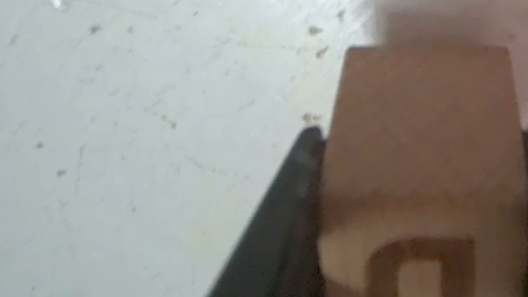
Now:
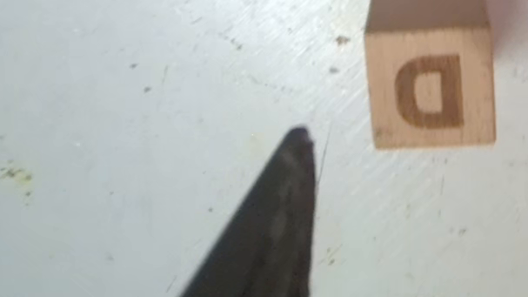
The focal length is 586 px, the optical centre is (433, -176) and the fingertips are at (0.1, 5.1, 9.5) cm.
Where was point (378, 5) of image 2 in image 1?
[349, 110]
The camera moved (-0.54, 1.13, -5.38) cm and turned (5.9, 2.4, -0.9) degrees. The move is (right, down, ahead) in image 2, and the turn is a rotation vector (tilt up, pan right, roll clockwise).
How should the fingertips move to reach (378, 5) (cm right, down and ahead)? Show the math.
Match in image 1: (349, 110)
Lens distortion: small
Without the rotation = (349, 110) rotated by (-5.9, -2.4, 0.9) degrees = (313, 190)
Parallax in y = 190 - 5 = 185 px
Pixels from centre = 190 - (-176) = 366 px
Depth = (focal length × move down - pixels from centre × move ahead) / parallax = (586 × 1.13 - 366 × (-5.38)) / 185 = (662.18 - (-1969.08)) / 185 = 2631.26 / 185 = 14.2 cm
Right of the camera ≈ -1.3 cm
Down from the camera ≈ 4.1 cm
From the fingertips = (right, down, depth) - fingertips = (-1.3, 4.1, 14.2) - (0.1, 5.1, 9.5) = (-1.4, -1.0, 4.7) cm
Between the fingers? no
